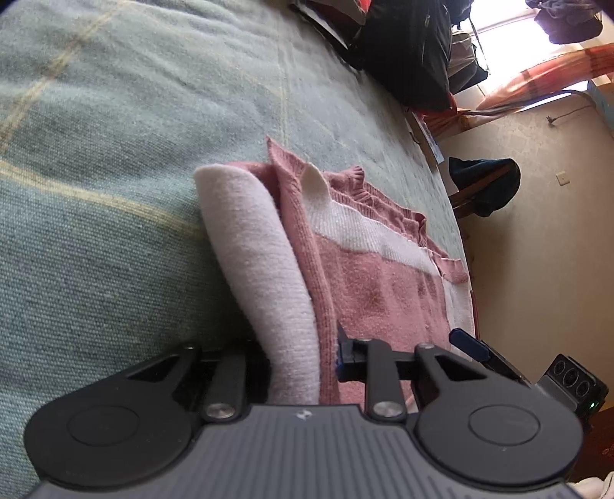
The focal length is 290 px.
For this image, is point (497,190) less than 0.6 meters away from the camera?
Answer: no
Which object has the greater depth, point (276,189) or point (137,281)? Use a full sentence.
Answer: Between point (276,189) and point (137,281), the object deeper in the scene is point (276,189).
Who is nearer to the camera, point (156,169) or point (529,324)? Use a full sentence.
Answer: In this photo, of point (156,169) and point (529,324), the one closer to the camera is point (156,169).
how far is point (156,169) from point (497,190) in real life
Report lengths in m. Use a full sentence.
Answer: The estimated distance from point (156,169) to point (497,190) is 1.640 meters.
